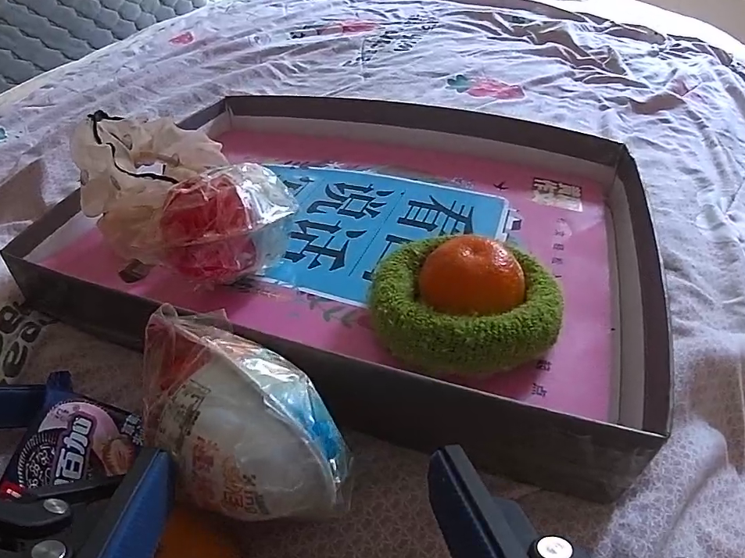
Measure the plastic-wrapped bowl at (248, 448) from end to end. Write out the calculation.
Real span ≈ 4.6 cm
Opposite edges: (241, 520), (251, 342)
Span in the image = √((251 - 241)² + (520 - 342)²) = 178 px
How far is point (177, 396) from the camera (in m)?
0.12
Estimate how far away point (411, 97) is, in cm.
38.5
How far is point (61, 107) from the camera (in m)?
0.48
